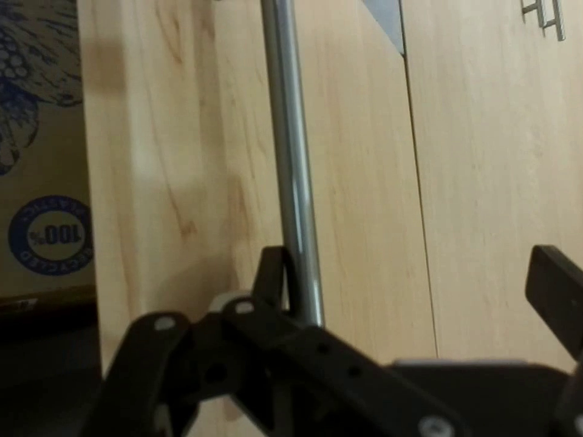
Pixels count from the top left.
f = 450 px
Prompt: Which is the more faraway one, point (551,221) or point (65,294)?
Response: point (551,221)

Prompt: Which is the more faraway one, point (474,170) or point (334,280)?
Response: point (474,170)

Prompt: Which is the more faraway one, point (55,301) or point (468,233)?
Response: point (468,233)

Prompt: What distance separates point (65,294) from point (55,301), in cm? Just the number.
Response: 2.9

